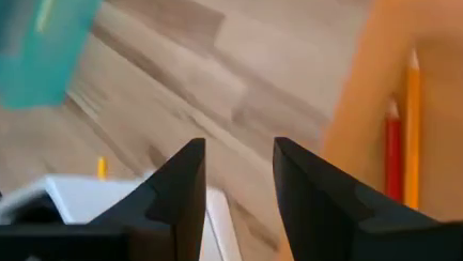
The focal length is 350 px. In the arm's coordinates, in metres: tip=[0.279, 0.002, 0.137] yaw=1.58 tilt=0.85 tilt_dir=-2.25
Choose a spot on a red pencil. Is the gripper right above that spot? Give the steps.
Red pencil: pixel (395, 149)
Where the gripper would land: (379, 144)
Error right in the image ≈ 0.010 m
Error up in the image ≈ -0.002 m
Image right, in the arm's axes = (cos(yaw), sin(yaw)) = (cos(1.58), sin(1.58)) = (-0.009, 1.000)
Image up, in the arm's axes = (-sin(yaw), cos(yaw)) = (-1.000, -0.009)
Move = error right × image right + error up × image up = 0.010 × (-0.009, 1.000) + (-0.002) × (-1.000, -0.009) = (0.002, 0.010) m
Target = tip + move = (0.279, 0.002) + (0.002, 0.010) = (0.281, 0.012) m
Length of the move = √(0.002² + 0.010²) = 0.010 m
Lined up (within 0.02 m)? 0.010 < 0.02, so yes
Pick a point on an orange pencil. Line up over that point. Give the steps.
Orange pencil: pixel (413, 126)
Where the gripper would land: (379, 144)
Error right in the image ≈ 0.021 m
Error up in the image ≈ 0.011 m
Image right, in the arm's axes = (cos(yaw), sin(yaw)) = (cos(1.58), sin(1.58)) = (-0.009, 1.000)
Image up, in the arm's axes = (-sin(yaw), cos(yaw)) = (-1.000, -0.009)
Move = error right × image right + error up × image up = 0.021 × (-0.009, 1.000) + 0.011 × (-1.000, -0.009) = (-0.011, 0.021) m
Target = tip + move = (0.279, 0.002) + (-0.011, 0.021) = (0.268, 0.023) m
Length of the move = √((-0.011)² + 0.021²) = 0.024 m
Lined up before moving (within 0.02 m)? 0.024 ≥ 0.02, so no
